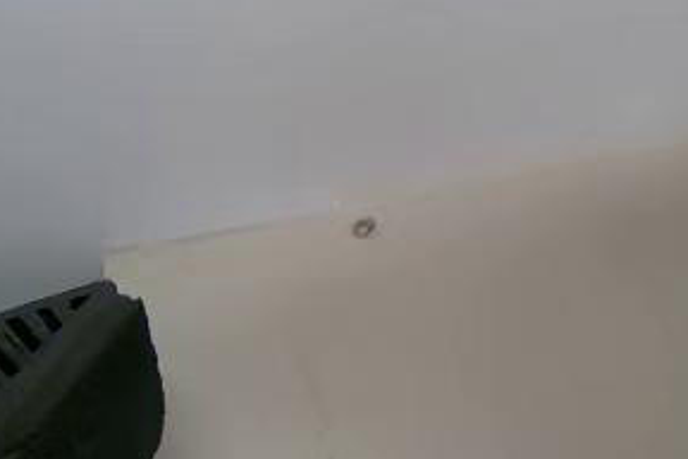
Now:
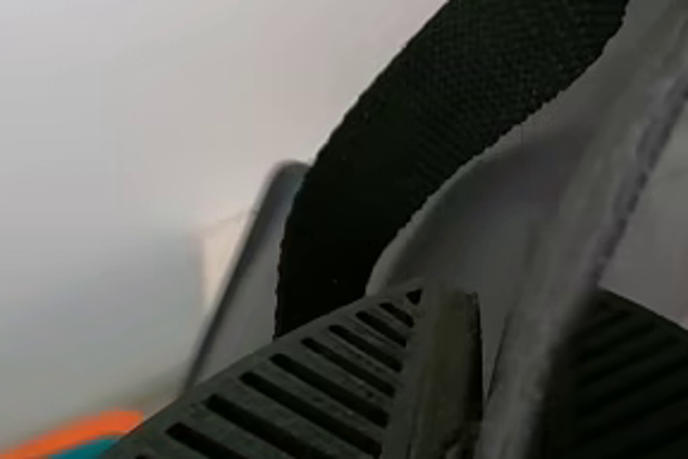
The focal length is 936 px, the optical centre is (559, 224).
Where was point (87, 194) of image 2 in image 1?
[11, 194]
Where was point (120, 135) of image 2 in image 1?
[79, 148]
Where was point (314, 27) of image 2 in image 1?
[304, 103]
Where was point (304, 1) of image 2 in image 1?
[308, 80]
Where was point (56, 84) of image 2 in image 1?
[47, 90]
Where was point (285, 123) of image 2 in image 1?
[235, 175]
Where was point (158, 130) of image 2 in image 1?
[117, 153]
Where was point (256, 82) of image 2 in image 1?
[230, 134]
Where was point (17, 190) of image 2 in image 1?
out of view
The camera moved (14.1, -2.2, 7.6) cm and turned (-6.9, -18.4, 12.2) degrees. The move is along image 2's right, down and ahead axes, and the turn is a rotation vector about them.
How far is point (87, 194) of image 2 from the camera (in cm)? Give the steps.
Same point in image 1: (11, 194)
Lens distortion: small
With the camera's turn undone = (11, 194) rotated by (6.9, 18.4, -12.2) degrees = (352, 164)
Parallax in x = 352 − 87 = 265 px
Pixels from centre = 352 − 559 = -207 px
Depth = (focal length × move right − pixels from centre × move ahead) / parallax = (936 × 14.1 − (-207) × 7.6) / 265 = (13197.6 − (-1573.2)) / 265 = 14770.8 / 265 = 55.7 cm
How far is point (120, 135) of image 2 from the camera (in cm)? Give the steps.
Same point in image 1: (79, 148)
Lens distortion: small
With the camera's turn undone = (79, 148) rotated by (6.9, 18.4, -12.2) degrees = (394, 111)
Parallax in x = 394 − 120 = 274 px
Pixels from centre = 394 − 559 = -165 px
Depth = (focal length × move right − pixels from centre × move ahead) / parallax = (936 × 14.1 − (-165) × 7.6) / 274 = (13197.6 − (-1254)) / 274 = 14451.6 / 274 = 52.7 cm
